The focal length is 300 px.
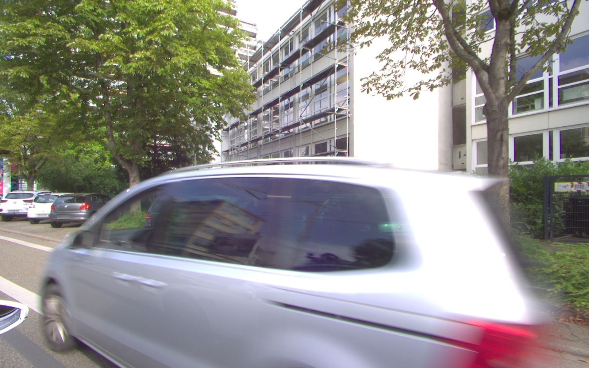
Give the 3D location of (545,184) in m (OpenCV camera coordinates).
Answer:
(8.18, -0.16, 9.81)

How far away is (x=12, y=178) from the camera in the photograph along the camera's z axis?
2160 cm

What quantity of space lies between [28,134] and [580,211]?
27275 mm

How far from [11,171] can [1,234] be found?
14287 millimetres

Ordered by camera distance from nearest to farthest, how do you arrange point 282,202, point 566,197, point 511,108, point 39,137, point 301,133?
point 282,202, point 511,108, point 566,197, point 301,133, point 39,137

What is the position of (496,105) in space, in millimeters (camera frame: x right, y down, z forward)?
(3972, -1583, 5923)

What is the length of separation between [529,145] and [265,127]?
17.7 meters

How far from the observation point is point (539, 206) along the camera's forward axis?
9.17 meters

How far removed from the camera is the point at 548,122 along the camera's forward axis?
13.6 meters

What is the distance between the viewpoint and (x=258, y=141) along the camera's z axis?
938 inches

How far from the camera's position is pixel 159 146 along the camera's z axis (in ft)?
66.0

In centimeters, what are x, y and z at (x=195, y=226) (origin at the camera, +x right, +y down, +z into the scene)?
(-117, 41, 352)

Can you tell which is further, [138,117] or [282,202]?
[138,117]

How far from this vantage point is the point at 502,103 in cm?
590

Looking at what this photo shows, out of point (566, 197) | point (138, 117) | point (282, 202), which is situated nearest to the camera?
point (282, 202)

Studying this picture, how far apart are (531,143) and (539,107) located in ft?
14.5

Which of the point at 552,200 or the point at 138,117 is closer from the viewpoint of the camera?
the point at 552,200

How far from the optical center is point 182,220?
11.9 ft

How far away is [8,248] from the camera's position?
823cm

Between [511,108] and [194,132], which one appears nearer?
[511,108]

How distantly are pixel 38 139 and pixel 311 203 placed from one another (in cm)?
2929

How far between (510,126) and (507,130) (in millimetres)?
156

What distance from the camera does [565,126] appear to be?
13109 mm
